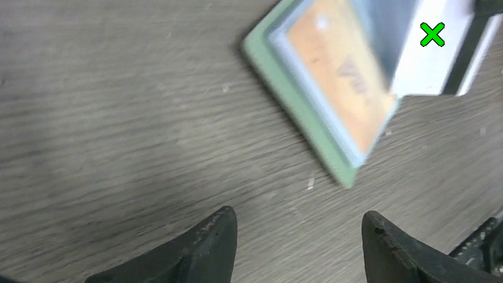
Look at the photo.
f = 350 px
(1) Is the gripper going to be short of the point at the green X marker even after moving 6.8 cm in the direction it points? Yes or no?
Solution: yes
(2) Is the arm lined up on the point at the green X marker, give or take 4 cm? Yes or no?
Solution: no
